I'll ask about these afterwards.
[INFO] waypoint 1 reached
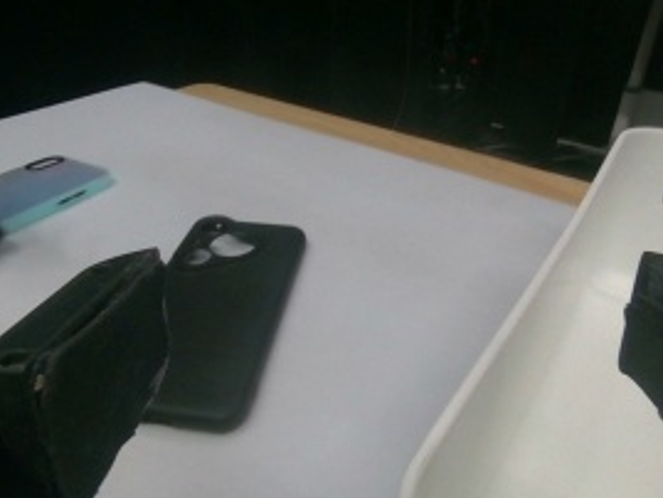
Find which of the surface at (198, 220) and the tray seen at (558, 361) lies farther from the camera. The surface at (198, 220).
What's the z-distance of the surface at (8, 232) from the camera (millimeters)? ~367 mm.
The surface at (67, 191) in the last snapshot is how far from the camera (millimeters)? ~404 mm.
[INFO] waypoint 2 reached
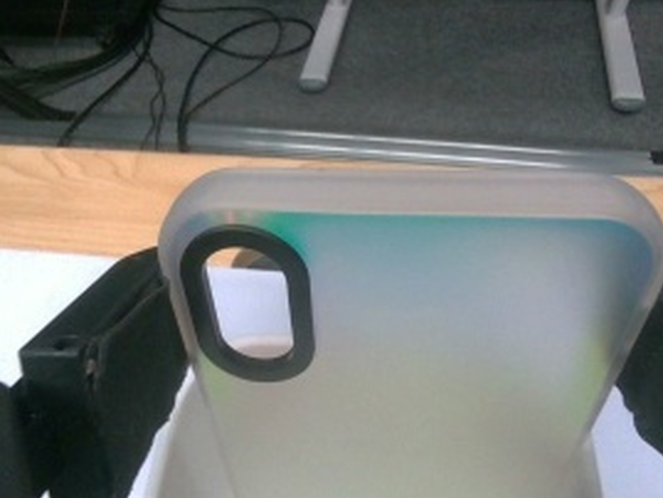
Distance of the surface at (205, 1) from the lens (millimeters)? ~1641 mm.
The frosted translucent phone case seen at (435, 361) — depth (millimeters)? ~83 mm.
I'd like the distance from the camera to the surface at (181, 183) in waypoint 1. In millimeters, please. ~438 mm.
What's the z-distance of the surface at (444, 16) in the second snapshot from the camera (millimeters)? ~1522 mm.
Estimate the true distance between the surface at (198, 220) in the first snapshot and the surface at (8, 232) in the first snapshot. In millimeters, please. ~131 mm.
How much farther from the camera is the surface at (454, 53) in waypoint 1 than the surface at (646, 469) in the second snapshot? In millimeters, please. 1746 mm.
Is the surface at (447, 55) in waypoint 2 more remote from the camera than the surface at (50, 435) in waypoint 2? Yes.
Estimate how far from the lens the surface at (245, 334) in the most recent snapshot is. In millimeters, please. ~248 mm.
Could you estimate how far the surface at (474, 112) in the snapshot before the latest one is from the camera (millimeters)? ~2057 mm.
